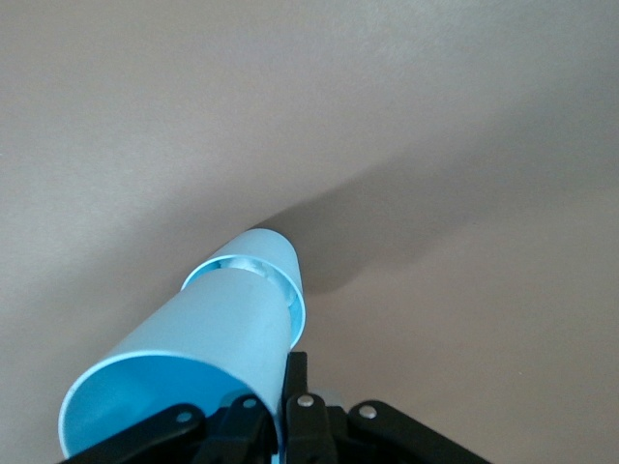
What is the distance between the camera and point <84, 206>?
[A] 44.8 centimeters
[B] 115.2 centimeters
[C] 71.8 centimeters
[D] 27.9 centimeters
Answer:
D
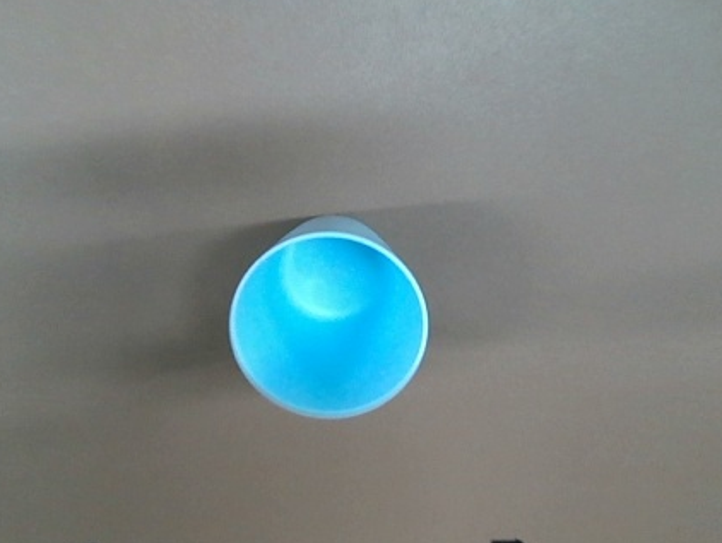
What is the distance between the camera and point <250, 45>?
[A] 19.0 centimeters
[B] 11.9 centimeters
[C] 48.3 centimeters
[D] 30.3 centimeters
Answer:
D
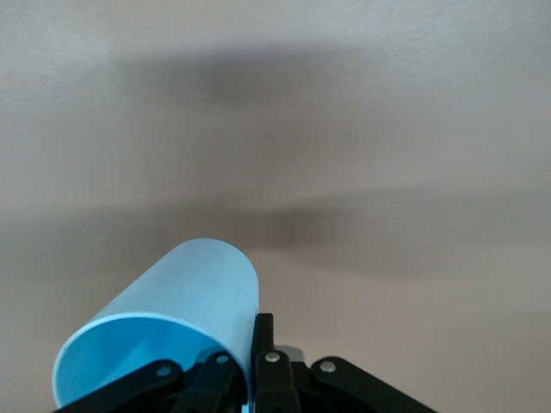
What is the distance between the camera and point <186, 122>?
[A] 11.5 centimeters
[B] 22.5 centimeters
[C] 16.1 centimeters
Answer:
B
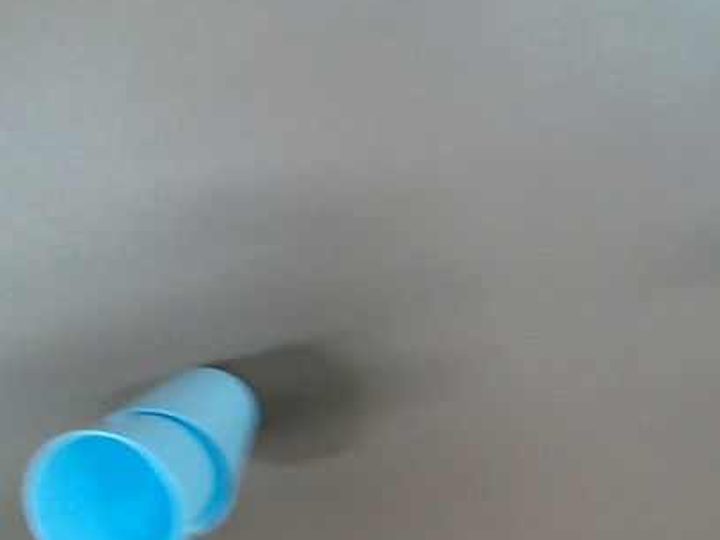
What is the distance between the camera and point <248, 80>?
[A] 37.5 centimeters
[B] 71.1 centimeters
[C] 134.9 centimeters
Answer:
A
